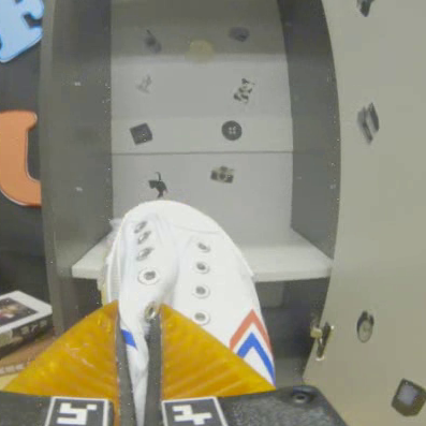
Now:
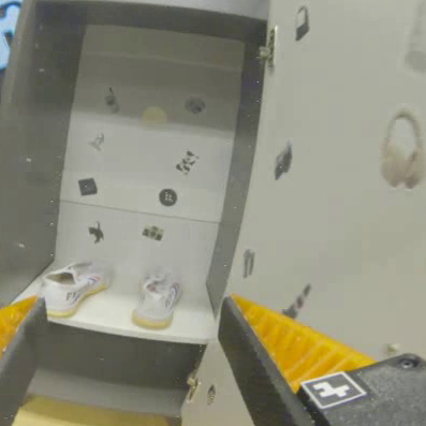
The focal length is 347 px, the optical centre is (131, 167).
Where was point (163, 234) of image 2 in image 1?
[234, 174]
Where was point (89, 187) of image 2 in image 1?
[143, 134]
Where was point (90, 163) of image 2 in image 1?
[140, 108]
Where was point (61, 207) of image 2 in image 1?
[115, 162]
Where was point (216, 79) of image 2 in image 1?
[251, 10]
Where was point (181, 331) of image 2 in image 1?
[289, 267]
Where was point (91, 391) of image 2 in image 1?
hidden
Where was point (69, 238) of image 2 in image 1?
[127, 196]
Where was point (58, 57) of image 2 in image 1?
out of view
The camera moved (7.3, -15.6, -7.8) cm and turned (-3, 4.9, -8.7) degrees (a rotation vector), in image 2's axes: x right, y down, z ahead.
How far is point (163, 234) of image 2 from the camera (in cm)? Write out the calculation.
Same point in image 1: (234, 174)
Lens distortion: too large to triangulate
Depth by eye ≈ 71.9 cm
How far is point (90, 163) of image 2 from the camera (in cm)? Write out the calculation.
Same point in image 1: (140, 108)
Lens distortion: too large to triangulate
Depth by eye ≈ 73.0 cm
